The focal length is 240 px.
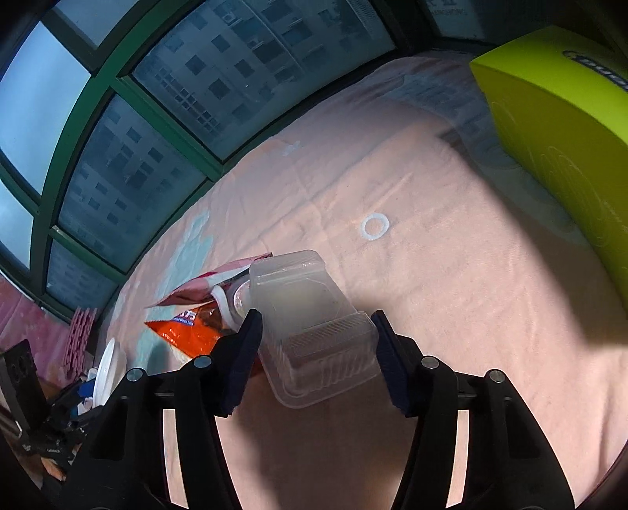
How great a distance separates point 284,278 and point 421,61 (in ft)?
1.651

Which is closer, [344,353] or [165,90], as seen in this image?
[344,353]

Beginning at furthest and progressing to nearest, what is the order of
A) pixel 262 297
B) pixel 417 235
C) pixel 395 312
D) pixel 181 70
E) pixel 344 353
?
pixel 181 70, pixel 417 235, pixel 395 312, pixel 262 297, pixel 344 353

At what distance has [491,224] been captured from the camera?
13.4cm

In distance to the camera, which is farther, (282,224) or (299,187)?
(299,187)

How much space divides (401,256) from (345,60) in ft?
1.812

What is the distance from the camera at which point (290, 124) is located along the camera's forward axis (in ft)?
1.598

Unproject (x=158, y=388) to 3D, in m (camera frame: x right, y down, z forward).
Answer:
(-0.055, 0.047, 0.062)

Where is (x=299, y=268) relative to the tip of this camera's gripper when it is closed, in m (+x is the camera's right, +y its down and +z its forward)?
(-0.011, -0.028, 0.008)

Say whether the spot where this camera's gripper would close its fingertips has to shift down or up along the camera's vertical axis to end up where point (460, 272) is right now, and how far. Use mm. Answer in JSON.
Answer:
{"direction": "up", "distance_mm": 25}

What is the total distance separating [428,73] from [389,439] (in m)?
0.487

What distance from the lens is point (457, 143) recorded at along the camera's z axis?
0.618ft

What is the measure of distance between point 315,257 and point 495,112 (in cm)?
17.1

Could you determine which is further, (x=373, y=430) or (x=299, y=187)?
(x=299, y=187)

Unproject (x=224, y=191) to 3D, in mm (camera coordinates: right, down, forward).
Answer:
(-196, -134, 481)

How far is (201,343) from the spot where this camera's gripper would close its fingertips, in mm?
83

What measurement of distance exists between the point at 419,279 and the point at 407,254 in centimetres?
2.3

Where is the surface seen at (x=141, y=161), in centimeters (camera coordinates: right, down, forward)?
(-47.4, -25.3, 49.8)

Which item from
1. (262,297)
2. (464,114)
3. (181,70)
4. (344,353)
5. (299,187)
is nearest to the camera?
(344,353)

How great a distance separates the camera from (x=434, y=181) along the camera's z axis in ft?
0.601

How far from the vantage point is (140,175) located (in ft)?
1.727

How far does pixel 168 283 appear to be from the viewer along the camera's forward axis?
1.381ft

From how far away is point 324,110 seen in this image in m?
0.426

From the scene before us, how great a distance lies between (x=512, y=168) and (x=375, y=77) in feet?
1.298

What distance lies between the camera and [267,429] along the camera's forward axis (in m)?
0.147

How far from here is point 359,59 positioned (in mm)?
450

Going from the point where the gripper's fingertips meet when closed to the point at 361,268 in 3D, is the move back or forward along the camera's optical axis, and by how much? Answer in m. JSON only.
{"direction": "forward", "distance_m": 0.053}
